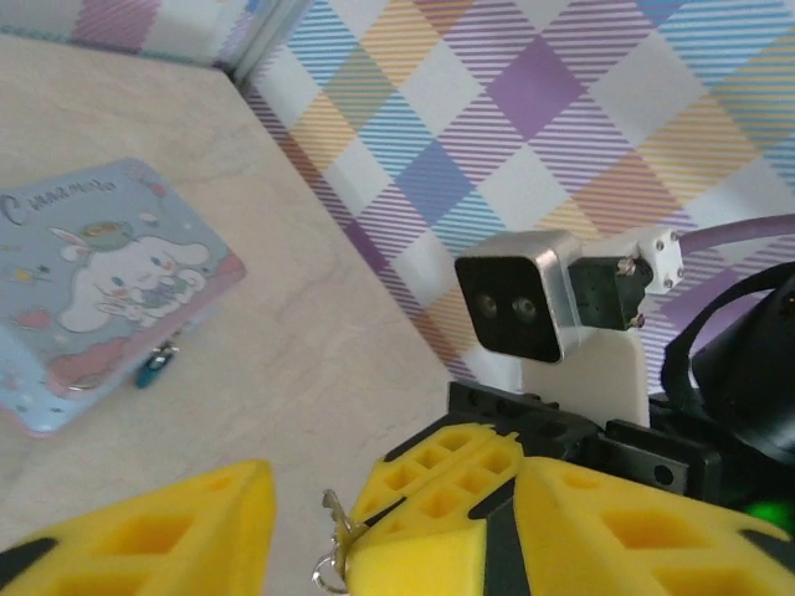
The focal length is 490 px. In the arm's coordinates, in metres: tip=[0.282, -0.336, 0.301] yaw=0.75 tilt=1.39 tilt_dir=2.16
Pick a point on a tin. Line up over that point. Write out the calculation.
Tin: pixel (99, 275)
Going straight down, the gripper lands: below the image
Gap right in the image ≈ -0.076 m
Gap up in the image ≈ 0.198 m
Image right, in the arm's axes = (cos(yaw), sin(yaw)) = (cos(0.75), sin(0.75)) = (0.732, 0.682)
Image up, in the arm's axes = (-sin(yaw), cos(yaw)) = (-0.682, 0.732)
Move = gap right × image right + gap up × image up = -0.076 × (0.732, 0.682) + 0.198 × (-0.682, 0.732) = (-0.191, 0.093) m
Target = tip + move = (0.282, -0.336) + (-0.191, 0.093) = (0.091, -0.243) m
Length of the move = √((-0.191)² + 0.093²) = 0.212 m
Lined up already (within 0.02 m)? 0.212 ≥ 0.02, so no
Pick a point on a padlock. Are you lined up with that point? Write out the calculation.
Padlock: pixel (155, 365)
Going straight down, the gripper lands: below the image
Gap right in the image ≈ -0.014 m
Gap up in the image ≈ 0.189 m
Image right, in the arm's axes = (cos(yaw), sin(yaw)) = (cos(0.75), sin(0.75)) = (0.732, 0.682)
Image up, in the arm's axes = (-sin(yaw), cos(yaw)) = (-0.682, 0.732)
Move = gap right × image right + gap up × image up = -0.014 × (0.732, 0.682) + 0.189 × (-0.682, 0.732) = (-0.139, 0.129) m
Target = tip + move = (0.282, -0.336) + (-0.139, 0.129) = (0.143, -0.207) m
Length of the move = √((-0.139)² + 0.129²) = 0.190 m
Lined up (within 0.02 m)? 0.190 ≥ 0.02, so no
